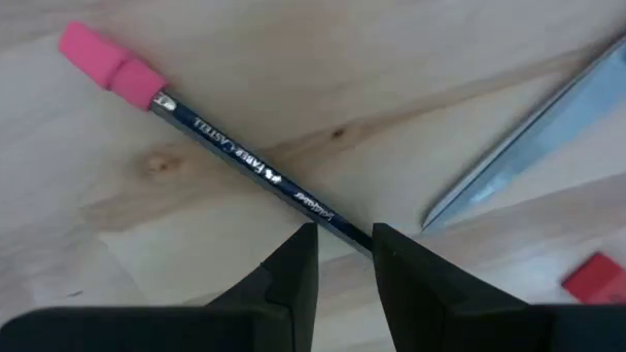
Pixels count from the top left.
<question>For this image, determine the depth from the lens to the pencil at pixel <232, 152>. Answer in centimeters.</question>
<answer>10.0 centimeters</answer>
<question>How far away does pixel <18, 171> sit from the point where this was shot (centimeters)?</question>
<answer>10.1 centimeters</answer>
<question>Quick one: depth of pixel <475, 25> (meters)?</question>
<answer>0.093 meters</answer>
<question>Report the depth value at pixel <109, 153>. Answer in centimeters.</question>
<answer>10.1 centimeters</answer>
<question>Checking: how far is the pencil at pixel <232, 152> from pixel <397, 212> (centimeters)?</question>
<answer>6.0 centimeters</answer>
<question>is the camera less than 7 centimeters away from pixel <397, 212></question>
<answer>no</answer>
